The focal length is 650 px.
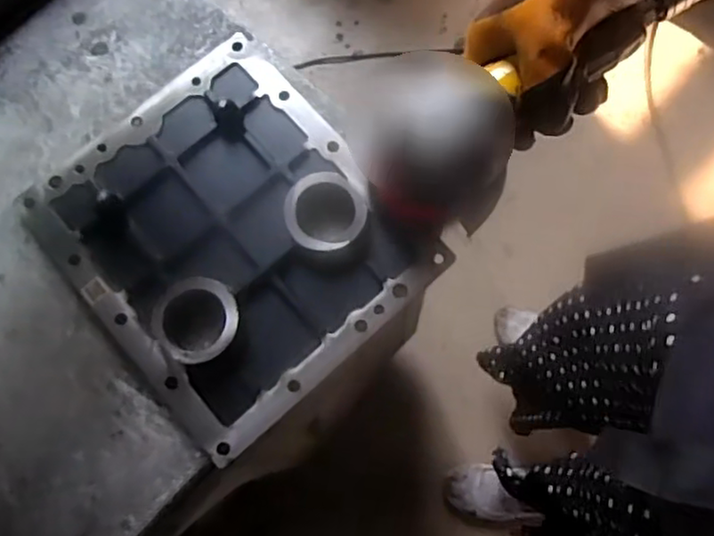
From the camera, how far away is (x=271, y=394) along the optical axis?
0.447 m

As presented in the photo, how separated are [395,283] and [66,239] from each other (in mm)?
238

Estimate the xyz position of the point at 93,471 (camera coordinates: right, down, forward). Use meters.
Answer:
(-0.174, 0.134, 0.454)

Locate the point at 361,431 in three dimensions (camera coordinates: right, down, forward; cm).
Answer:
(1.0, 29.6, 120.4)

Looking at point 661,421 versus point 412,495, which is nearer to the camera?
point 661,421

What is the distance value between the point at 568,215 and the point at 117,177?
944 mm

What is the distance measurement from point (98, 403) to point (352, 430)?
0.783 meters

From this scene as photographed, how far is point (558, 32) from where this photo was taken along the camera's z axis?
33.5 centimetres

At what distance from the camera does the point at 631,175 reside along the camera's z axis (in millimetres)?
1273

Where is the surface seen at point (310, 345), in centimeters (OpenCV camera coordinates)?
(-3.2, 5.2, 45.4)

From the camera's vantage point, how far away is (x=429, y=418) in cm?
120.0

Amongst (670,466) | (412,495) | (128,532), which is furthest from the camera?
(412,495)

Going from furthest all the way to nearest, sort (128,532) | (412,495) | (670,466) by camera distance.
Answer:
(412,495), (128,532), (670,466)

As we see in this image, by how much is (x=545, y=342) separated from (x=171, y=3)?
0.604m

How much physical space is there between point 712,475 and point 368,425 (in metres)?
0.941

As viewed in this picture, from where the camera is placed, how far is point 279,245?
1.535ft

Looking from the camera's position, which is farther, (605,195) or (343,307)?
(605,195)

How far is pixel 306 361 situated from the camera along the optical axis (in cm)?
45.2

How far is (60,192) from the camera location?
1.612 ft

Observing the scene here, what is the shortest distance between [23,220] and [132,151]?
9.3 centimetres

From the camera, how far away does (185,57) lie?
0.521 metres

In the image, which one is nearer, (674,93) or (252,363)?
(252,363)

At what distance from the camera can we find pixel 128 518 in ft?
1.462
